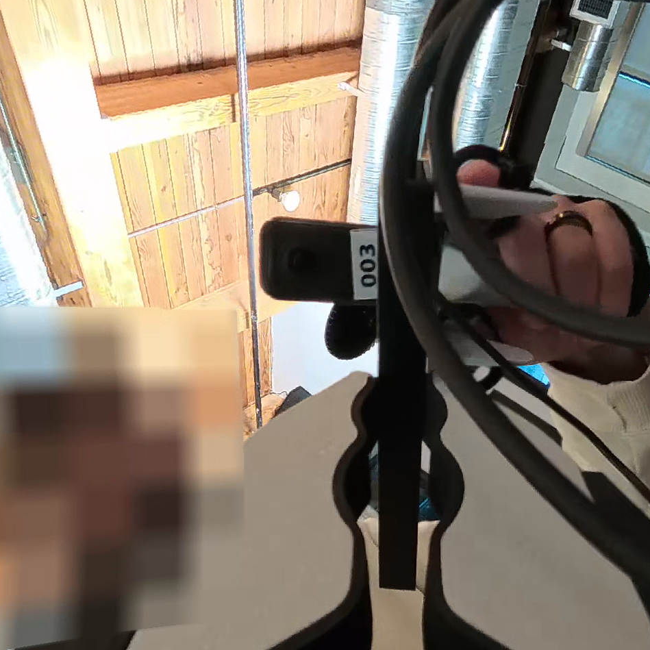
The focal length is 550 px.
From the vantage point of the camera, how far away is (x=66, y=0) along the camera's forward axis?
6.521 ft

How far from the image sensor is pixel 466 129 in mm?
3666

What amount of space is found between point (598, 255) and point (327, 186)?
385.0 cm

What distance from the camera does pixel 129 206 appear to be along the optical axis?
3086 mm

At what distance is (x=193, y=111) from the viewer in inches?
108.27

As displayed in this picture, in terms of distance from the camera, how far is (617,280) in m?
0.240

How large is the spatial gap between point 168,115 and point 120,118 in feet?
0.711

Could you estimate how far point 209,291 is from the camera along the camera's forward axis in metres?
3.717

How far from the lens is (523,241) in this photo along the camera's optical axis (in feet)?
0.766

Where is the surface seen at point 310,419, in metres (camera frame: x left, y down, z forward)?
(0.002, 0.019, 0.107)

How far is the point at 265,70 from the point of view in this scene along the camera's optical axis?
3147 millimetres

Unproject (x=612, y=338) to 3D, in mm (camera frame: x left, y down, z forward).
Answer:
(-39, 2, 71)

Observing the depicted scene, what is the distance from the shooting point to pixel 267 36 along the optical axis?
3196 mm

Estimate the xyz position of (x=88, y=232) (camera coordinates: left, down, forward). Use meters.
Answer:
(0.869, -0.311, 2.344)
